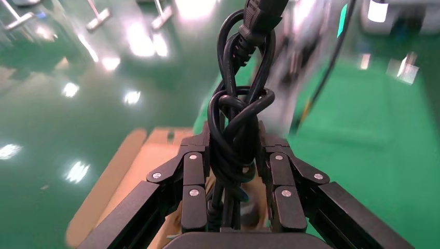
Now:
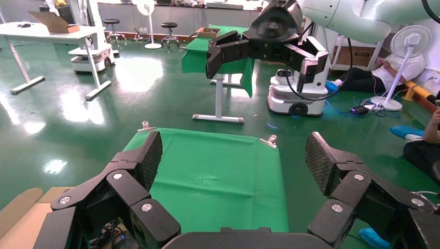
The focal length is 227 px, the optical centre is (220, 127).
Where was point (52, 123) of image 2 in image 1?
[126, 58]
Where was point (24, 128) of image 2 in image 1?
[104, 65]
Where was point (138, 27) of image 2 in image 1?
out of view
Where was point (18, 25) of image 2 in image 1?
out of view
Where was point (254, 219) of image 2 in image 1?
[399, 180]
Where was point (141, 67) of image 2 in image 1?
out of view
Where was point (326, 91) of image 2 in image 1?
out of view
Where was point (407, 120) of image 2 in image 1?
out of view
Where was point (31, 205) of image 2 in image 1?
[138, 148]
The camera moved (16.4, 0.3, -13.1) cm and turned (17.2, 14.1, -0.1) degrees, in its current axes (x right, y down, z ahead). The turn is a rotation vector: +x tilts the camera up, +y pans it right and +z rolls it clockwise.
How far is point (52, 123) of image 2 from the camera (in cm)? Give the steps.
In image 1: (126, 58)
Lens distortion: small
With the camera's turn undone = (126, 58) rotated by (-17.2, -14.1, 0.1) degrees = (58, 124)
Shift in x = 58 - 52 = 6 px, too small to triangulate
Depth ≈ 223.5 cm
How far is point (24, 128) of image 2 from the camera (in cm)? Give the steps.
In image 1: (104, 65)
Lens distortion: small
With the camera's turn undone = (104, 65) rotated by (-17.2, -14.1, 0.1) degrees = (28, 130)
Shift in x = 28 - 24 = 4 px, too small to triangulate
Depth ≈ 214.0 cm
